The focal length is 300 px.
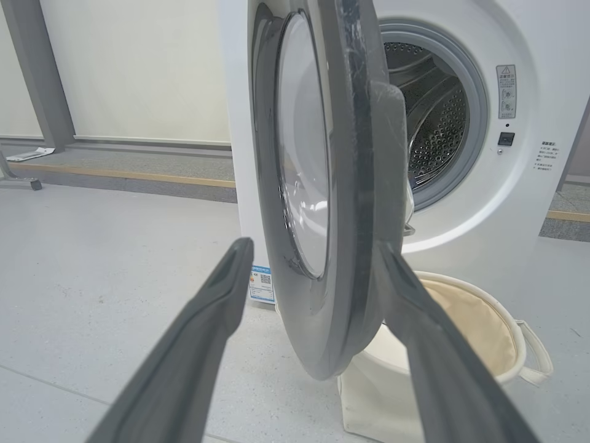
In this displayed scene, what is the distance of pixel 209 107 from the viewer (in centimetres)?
172.0

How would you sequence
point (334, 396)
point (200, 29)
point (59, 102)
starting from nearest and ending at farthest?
point (334, 396) < point (200, 29) < point (59, 102)

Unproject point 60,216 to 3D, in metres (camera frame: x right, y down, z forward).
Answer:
(-1.077, -0.022, 1.458)

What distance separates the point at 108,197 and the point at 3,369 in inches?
42.74

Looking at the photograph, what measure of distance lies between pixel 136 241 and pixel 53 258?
10.86 inches

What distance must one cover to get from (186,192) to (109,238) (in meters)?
0.44

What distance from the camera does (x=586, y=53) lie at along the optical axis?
369mm

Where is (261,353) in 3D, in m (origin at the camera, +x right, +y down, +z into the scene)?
(-0.077, 0.309, 0.720)

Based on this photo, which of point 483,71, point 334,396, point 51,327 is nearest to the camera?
point 483,71

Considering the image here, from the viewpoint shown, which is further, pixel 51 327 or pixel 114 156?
pixel 114 156

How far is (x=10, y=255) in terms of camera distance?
118.2cm

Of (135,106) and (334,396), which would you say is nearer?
(334,396)

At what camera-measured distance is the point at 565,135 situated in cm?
42.3

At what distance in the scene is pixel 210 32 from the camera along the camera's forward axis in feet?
4.93

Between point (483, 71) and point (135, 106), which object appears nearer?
point (483, 71)

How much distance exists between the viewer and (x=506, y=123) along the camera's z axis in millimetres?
459

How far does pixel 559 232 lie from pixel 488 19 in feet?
3.51

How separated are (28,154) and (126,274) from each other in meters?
1.62

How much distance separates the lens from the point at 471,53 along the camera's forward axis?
0.43 m

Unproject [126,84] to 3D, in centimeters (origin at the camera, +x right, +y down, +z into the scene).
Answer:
(-97.8, -80.0, 180.2)

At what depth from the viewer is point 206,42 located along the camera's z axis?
1.54m

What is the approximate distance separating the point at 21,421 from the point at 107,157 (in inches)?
62.53

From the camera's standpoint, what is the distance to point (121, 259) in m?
1.12
